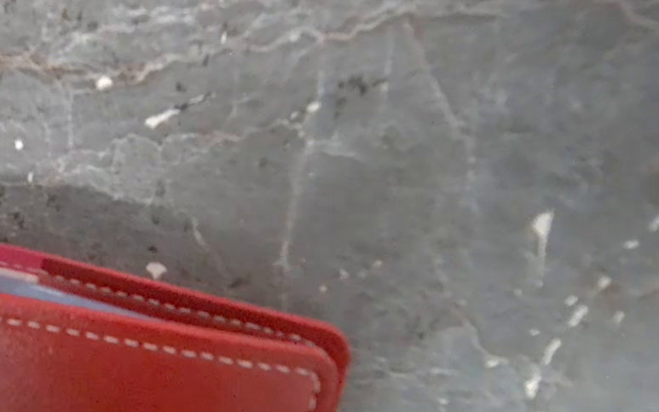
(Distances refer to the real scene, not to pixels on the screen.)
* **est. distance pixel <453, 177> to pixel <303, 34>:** 0.034 metres
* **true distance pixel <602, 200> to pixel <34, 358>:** 0.097 metres
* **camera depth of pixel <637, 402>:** 0.122 metres
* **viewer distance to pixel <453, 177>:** 0.112 metres
